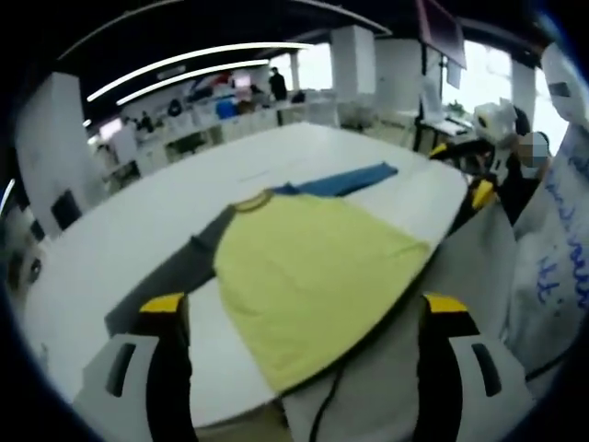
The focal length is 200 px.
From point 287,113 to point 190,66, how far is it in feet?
14.946

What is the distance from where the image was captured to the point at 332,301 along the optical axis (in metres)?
0.280

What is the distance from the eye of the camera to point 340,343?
22.3 cm

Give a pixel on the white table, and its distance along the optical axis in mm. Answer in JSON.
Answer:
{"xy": [138, 239], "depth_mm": 423}

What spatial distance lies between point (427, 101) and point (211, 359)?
1.165 meters

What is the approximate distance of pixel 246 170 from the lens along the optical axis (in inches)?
27.78

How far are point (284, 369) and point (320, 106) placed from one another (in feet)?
9.236

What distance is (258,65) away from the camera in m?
5.123

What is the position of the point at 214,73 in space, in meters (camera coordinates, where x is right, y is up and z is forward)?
(-2.838, 4.624, 4.646)

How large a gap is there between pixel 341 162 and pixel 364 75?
421.2 cm

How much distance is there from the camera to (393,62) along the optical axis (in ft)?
10.829

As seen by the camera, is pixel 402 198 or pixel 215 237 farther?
pixel 402 198

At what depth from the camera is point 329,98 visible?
2.508 metres

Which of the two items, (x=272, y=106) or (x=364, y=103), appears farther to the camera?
(x=364, y=103)

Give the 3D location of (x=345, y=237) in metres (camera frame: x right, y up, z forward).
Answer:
(0.088, -0.044, 0.390)

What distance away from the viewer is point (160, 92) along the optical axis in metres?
4.100

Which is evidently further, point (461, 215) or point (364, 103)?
point (364, 103)

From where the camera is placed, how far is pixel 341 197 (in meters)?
0.508
